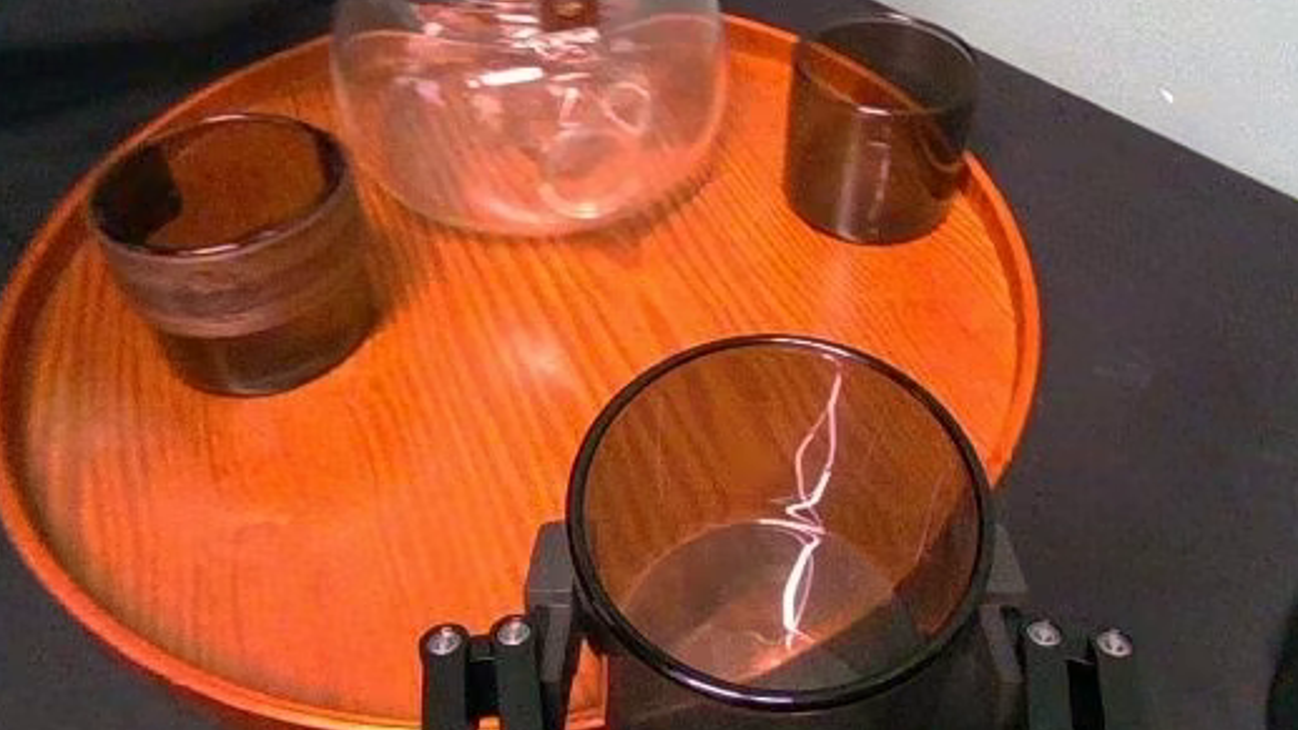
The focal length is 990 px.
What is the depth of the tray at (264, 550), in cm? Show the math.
Physical size ≈ 30.1 cm
Opposite edges: (9, 531), (1031, 273)
Size in pixels = √((1031 - 9)² + (531 - 273)²) = 1054 px
Depth = focal length × physical size / size in pixels = 990 × 30.1 / 1054 = 28.3 cm
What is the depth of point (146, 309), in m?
0.268
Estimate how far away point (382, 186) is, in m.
0.374
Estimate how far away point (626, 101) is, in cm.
32.6
